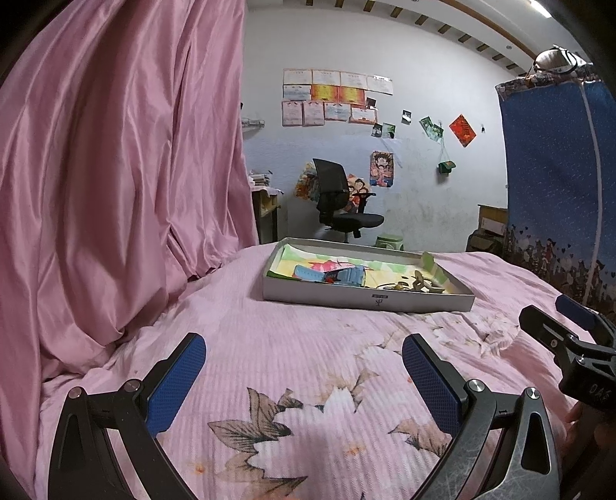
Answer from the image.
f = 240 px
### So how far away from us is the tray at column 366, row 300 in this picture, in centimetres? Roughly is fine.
about 32 cm

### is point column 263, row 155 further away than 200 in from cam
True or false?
false

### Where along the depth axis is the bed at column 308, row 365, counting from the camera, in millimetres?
about 184 mm

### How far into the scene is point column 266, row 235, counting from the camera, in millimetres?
about 2294 mm

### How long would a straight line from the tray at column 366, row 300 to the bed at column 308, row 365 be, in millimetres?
about 163 mm

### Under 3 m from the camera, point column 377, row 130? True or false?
true

